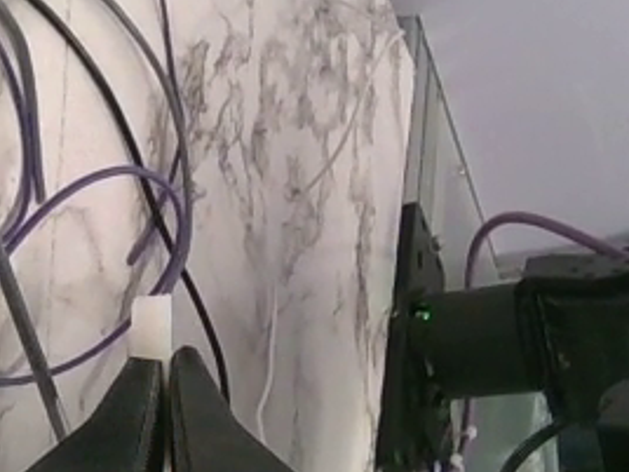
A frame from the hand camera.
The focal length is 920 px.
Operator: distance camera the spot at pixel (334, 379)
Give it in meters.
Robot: 0.417 m
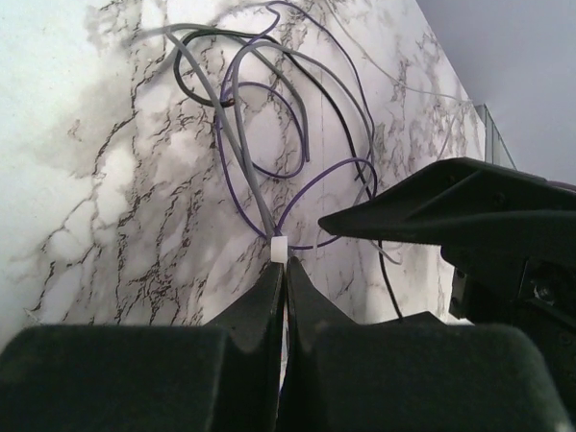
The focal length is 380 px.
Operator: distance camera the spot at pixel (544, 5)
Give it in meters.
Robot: 0.542 m
